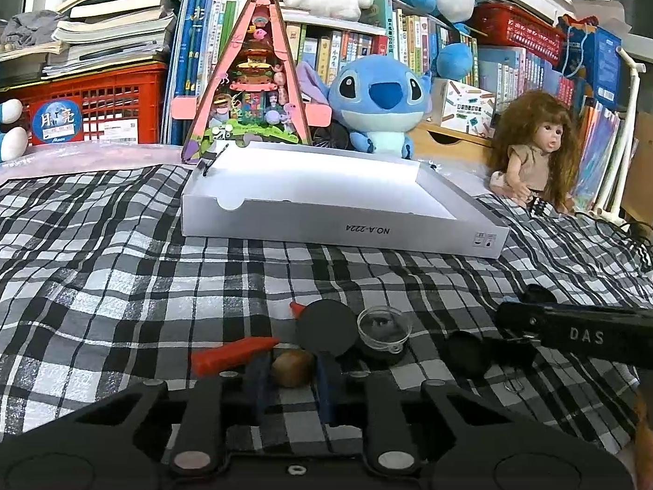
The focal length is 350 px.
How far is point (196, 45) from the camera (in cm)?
43.9
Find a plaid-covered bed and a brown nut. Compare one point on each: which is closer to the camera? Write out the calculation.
Plaid-covered bed: pixel (65, 279), depth: about 19.3 cm
Brown nut: pixel (292, 368), depth: about 15.4 cm
Depths: 15.4 < 19.3
Closer: brown nut
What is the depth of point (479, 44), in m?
0.577
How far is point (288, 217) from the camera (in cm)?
26.3
